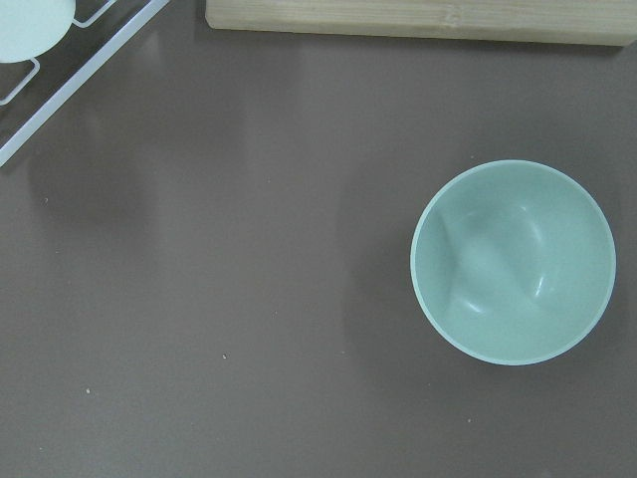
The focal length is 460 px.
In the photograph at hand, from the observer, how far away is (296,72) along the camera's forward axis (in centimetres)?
30.8

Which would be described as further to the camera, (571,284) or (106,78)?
(106,78)

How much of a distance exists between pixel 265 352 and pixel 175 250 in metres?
0.09

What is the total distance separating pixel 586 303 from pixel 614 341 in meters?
0.06

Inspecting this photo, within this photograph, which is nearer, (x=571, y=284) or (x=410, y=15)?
(x=571, y=284)

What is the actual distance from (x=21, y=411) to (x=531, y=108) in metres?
0.38

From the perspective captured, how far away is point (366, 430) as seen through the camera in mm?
288

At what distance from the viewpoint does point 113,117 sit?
0.30 meters

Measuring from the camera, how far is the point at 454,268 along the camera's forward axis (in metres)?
0.29

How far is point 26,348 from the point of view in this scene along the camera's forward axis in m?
0.29

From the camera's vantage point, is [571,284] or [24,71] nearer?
[571,284]

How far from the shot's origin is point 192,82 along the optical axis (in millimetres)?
307

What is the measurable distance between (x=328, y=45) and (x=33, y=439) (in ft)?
1.03

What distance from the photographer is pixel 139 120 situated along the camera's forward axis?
0.999ft

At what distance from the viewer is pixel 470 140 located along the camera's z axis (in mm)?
308

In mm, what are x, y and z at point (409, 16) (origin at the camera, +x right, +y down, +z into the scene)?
(58, -144, 295)

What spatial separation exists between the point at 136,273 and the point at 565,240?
0.27 metres

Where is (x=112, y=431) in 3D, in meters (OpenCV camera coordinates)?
(-0.128, 0.118, 0.286)

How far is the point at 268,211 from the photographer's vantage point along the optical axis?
0.983 ft

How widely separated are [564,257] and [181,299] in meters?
0.24

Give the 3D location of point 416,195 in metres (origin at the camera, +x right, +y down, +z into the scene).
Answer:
(0.064, -0.030, 0.304)
